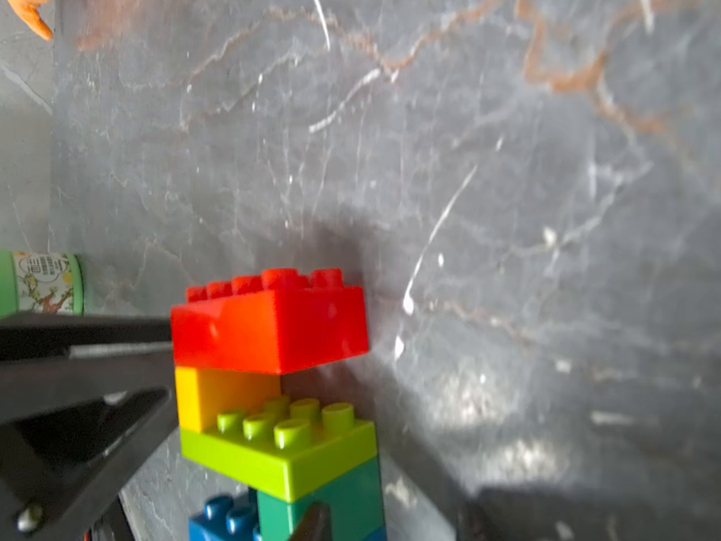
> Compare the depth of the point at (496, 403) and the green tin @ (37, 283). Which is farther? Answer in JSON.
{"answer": "green tin @ (37, 283)"}
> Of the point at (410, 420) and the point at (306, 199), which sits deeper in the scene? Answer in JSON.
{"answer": "point at (306, 199)"}
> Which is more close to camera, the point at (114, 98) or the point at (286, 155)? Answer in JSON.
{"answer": "point at (286, 155)"}
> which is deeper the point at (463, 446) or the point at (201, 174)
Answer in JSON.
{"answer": "point at (201, 174)"}
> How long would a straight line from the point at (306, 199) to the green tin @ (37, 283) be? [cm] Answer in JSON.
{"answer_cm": 30.3}
